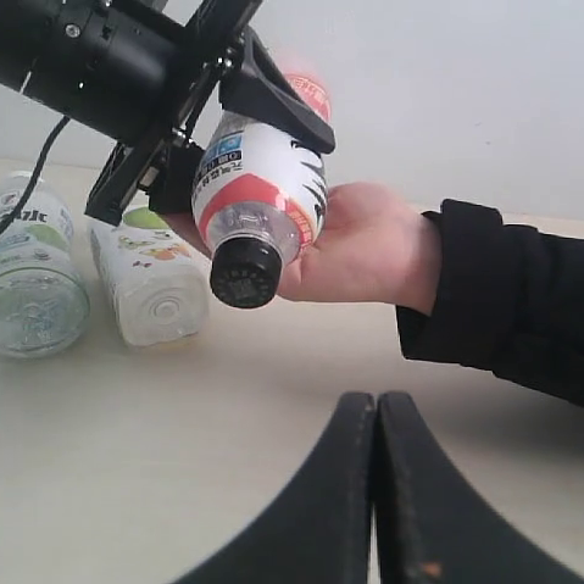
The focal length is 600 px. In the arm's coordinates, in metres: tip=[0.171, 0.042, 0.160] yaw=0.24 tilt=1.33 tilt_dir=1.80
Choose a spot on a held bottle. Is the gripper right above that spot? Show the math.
Held bottle: pixel (255, 194)
Going straight down, the gripper lands: below the image
Error right in the image ≈ -0.046 m
Error up in the image ≈ 0.141 m
Image right, in the arm's axes = (cos(yaw), sin(yaw)) = (cos(0.24), sin(0.24)) = (0.971, 0.238)
Image up, in the arm's axes = (-sin(yaw), cos(yaw)) = (-0.238, 0.971)
Move = error right × image right + error up × image up = -0.046 × (0.971, 0.238) + 0.141 × (-0.238, 0.971) = (-0.078, 0.126) m
New position = tip + move = (0.171, 0.042) + (-0.078, 0.126) = (0.093, 0.168) m
Distance to move = √((-0.078)² + 0.126²) = 0.148 m
Lined up (within 0.02 m)? 0.148 ≥ 0.02, so no
